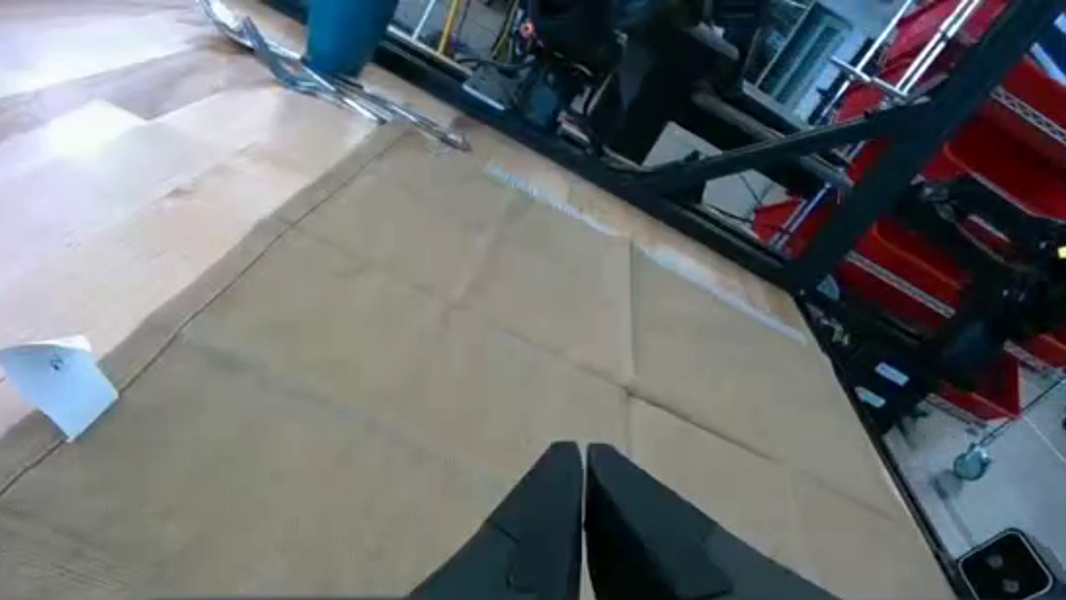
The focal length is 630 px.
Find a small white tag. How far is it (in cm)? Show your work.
Location: (63, 378)
Edges: (29, 343), (101, 415)
Span in pixels = √((101 − 29)² + (415 − 343)²) = 102 px
Real span ≈ 3.1 cm
Depth = focal length × real span / span in pixels = 630 × 3.1 / 102 = 19.1 cm
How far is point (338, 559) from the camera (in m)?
0.201
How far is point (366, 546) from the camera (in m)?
0.209
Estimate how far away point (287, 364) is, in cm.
25.1
